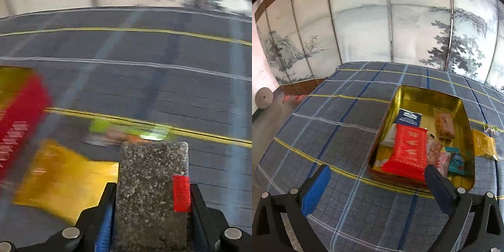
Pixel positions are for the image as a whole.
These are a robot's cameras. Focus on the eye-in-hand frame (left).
Seen from the camera, point (62, 217) lies at a depth of 17 cm.
From the viewpoint of this photo, point (118, 242) is 9 cm away.
Of point (92, 32) and the dark speckled snack bar at pixel (153, 191), the one with the larger depth is point (92, 32).
Going straight from point (57, 31) to the dark speckled snack bar at pixel (153, 191) covers 44 cm.
